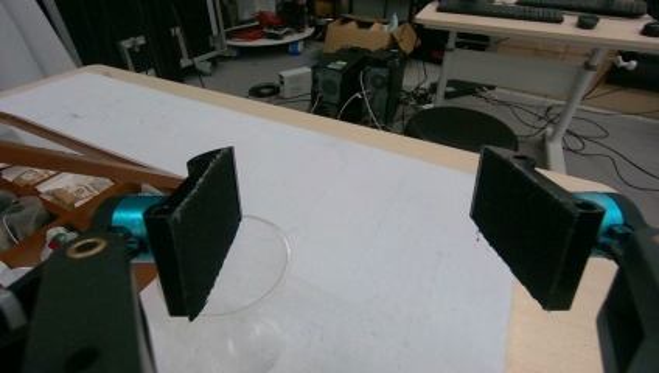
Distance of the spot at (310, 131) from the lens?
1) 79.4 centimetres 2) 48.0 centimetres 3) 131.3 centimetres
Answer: 2
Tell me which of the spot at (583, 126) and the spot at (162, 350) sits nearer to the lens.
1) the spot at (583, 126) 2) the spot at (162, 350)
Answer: 2
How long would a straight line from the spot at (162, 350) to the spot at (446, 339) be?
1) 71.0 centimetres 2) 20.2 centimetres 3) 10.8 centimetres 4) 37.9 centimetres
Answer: 2
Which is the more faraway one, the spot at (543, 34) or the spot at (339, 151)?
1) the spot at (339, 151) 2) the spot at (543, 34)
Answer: 2
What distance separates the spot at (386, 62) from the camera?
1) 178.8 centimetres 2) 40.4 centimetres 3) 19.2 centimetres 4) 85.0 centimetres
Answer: 1
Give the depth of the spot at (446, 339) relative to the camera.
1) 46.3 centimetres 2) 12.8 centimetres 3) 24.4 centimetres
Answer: 3
